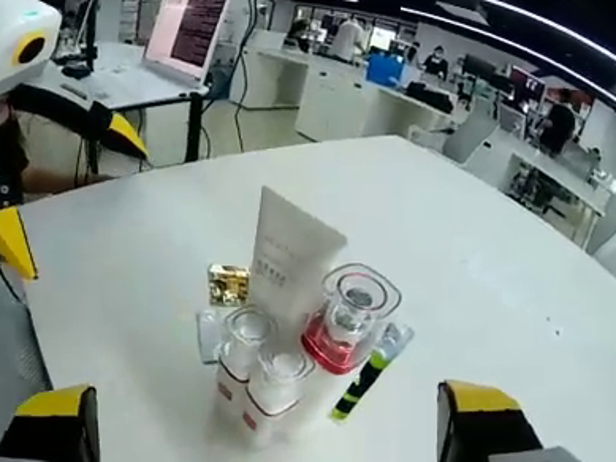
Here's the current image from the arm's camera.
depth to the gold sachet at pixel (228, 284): 37.7 centimetres
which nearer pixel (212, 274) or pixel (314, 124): pixel (212, 274)
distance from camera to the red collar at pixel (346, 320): 17.3 centimetres
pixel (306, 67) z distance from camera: 347.7 centimetres
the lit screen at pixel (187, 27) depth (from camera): 60.9 centimetres
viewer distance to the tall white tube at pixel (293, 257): 18.9 centimetres
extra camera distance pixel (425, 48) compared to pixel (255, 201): 420.6 centimetres
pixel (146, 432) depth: 21.2 centimetres
